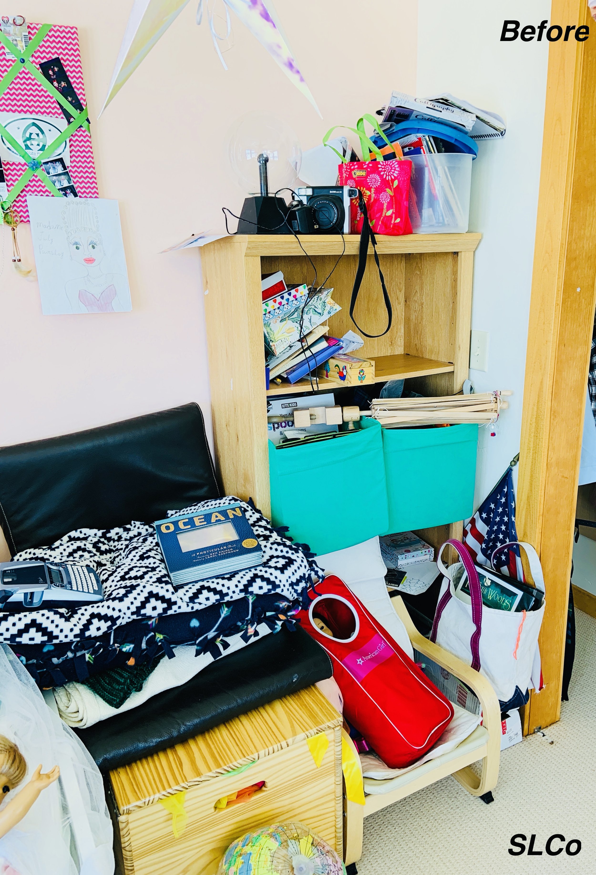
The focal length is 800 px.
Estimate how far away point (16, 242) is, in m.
1.931
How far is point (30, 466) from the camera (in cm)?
189.9
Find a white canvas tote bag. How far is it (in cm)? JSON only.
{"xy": [490, 629], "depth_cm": 197.6}
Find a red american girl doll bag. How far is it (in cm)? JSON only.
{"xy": [375, 678], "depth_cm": 189.7}
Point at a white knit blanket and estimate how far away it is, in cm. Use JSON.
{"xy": [157, 681], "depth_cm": 163.8}
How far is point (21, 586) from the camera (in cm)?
160.3
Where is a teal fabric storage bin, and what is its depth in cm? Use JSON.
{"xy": [332, 489], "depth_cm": 202.2}
